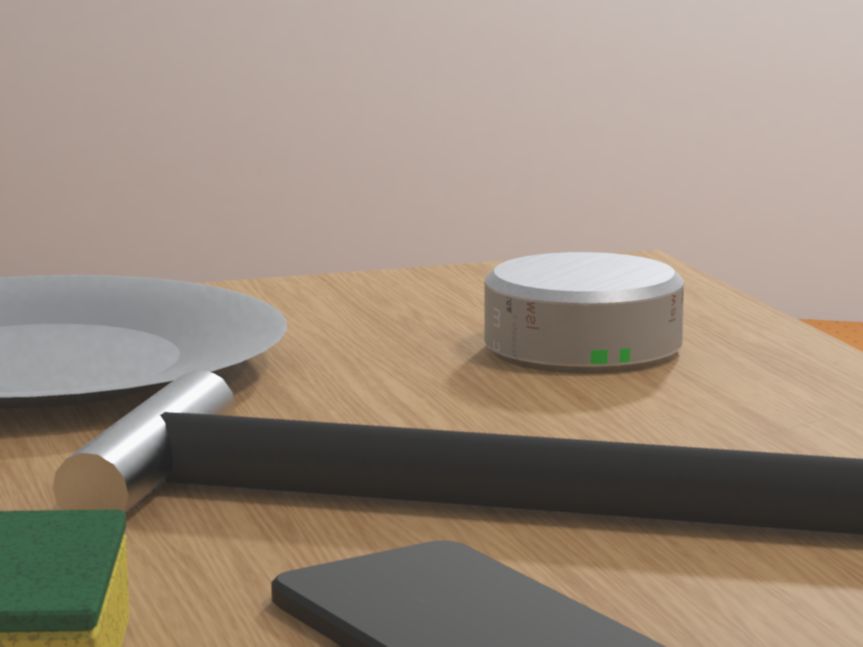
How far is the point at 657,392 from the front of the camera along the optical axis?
96.9 centimetres

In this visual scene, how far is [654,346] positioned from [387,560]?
0.283 meters

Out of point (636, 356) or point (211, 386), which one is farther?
point (636, 356)

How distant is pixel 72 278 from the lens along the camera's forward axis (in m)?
1.105

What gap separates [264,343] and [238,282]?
186 millimetres

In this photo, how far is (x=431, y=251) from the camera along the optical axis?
4.147m

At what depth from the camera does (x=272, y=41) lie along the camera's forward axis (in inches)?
162.39

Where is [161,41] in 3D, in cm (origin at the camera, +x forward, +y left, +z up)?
(417.0, 46.8, 48.9)

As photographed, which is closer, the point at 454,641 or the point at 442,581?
the point at 454,641

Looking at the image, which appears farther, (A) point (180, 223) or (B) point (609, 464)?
(A) point (180, 223)

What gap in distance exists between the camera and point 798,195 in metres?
3.980

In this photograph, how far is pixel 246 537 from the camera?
31.32 inches

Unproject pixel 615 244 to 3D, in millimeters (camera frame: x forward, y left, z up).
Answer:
(4070, -311, 134)

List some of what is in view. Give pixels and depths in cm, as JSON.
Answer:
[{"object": "can", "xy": [583, 312], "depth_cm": 98.8}]

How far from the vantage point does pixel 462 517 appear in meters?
0.815

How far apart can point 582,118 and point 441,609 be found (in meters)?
3.364

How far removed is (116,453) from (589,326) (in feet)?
0.836

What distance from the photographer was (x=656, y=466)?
79.8cm
